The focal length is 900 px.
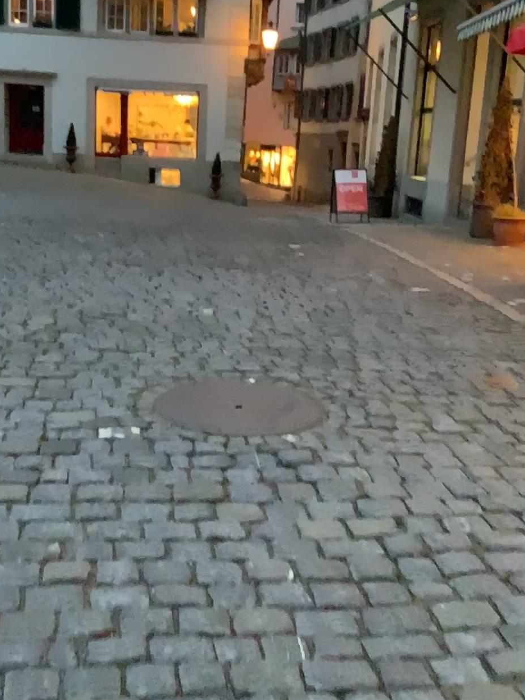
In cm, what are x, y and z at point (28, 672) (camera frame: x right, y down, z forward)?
(-55, 76, 214)

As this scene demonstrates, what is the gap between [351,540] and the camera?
2.93 meters

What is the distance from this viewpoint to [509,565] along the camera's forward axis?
2.80 metres

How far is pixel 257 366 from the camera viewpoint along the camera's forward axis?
4667 mm

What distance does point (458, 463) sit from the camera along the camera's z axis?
142 inches

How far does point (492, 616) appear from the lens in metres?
2.53

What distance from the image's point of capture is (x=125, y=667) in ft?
7.21

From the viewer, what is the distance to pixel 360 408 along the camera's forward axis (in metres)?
4.16

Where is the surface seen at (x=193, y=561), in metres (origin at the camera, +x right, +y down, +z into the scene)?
(-0.20, 0.63, 2.73)

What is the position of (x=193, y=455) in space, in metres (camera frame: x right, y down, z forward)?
(-0.26, 0.41, 3.50)

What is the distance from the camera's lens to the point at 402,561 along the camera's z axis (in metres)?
2.81

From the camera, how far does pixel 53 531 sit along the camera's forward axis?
282 cm
